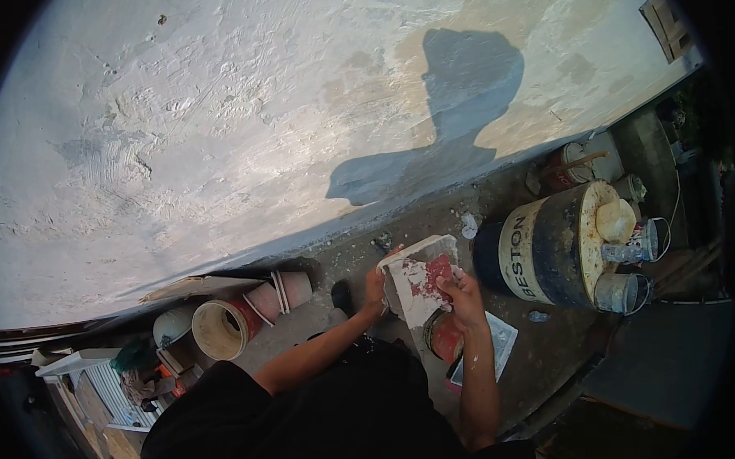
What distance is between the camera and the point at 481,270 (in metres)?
1.558

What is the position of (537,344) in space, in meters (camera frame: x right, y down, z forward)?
(1.398, 0.918, 1.545)

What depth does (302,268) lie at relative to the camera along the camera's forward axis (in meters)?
1.452

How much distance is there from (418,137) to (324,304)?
1.201 meters

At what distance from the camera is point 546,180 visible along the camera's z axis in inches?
66.58

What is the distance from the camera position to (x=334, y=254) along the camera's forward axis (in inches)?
57.29

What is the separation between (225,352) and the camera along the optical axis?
1.070 m

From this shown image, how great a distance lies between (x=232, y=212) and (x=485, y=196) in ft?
5.375

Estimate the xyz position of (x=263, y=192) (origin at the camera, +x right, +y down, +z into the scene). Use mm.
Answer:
(-183, -66, 415)

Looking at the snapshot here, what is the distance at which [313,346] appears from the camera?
1.268ft

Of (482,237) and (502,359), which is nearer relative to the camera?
(502,359)

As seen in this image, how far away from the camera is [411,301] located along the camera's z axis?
0.416 metres

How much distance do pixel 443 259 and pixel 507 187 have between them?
1560 millimetres

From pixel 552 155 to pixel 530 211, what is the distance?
1.004m

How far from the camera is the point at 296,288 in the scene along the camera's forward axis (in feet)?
4.157

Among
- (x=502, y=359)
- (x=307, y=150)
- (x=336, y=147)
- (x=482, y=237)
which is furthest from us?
(x=482, y=237)

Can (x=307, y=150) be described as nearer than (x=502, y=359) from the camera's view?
Yes

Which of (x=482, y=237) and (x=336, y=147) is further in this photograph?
(x=482, y=237)

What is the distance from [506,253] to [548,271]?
321 millimetres

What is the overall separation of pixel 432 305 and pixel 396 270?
0.090 metres

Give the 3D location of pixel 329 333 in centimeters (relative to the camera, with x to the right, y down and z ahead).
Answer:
(-6.5, 18.0, 40.5)

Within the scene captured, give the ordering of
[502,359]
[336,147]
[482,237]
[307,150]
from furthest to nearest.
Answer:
[482,237] > [502,359] > [336,147] > [307,150]

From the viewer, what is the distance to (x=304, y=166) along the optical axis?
0.394m
